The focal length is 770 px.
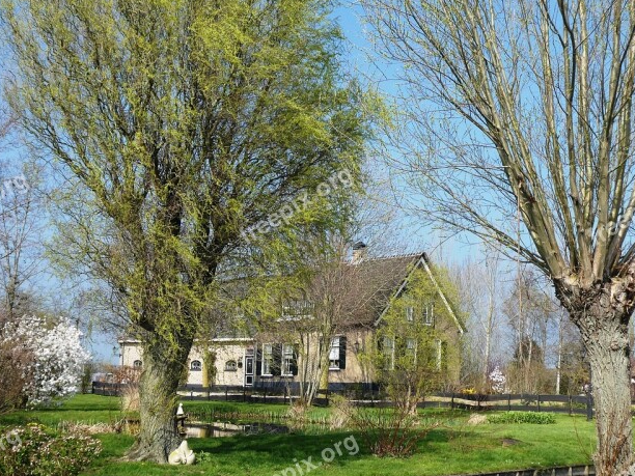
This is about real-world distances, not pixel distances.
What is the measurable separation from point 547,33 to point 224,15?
608cm

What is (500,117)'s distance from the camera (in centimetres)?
1125

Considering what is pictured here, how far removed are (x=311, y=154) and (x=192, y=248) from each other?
10.0ft

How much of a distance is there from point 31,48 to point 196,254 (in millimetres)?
4855

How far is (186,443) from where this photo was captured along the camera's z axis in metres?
15.4

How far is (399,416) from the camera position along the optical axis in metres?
17.7

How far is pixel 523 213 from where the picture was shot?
11.3 m

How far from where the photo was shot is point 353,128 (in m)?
15.8

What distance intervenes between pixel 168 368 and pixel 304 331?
14760 mm

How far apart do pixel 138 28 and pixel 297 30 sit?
3.02m

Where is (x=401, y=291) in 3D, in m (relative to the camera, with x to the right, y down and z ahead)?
(3.32, 2.15, 30.79)

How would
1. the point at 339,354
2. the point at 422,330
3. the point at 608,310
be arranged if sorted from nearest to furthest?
the point at 608,310 < the point at 422,330 < the point at 339,354

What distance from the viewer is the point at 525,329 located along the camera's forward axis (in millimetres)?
49646

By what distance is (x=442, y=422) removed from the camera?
23.8 meters

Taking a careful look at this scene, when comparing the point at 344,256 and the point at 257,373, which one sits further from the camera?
the point at 257,373

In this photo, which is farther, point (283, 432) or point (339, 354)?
point (339, 354)

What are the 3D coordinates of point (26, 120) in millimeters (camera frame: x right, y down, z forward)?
(-5421, -2183, 14459)

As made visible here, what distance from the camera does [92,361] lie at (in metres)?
36.5

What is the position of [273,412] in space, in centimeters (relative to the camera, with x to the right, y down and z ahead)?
(-160, 631, 2803)

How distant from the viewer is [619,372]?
415 inches

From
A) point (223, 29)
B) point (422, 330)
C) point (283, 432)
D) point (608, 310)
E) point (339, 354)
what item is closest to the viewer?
point (608, 310)

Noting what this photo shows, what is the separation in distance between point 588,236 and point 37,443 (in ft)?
34.1

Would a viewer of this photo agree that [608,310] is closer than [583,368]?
Yes
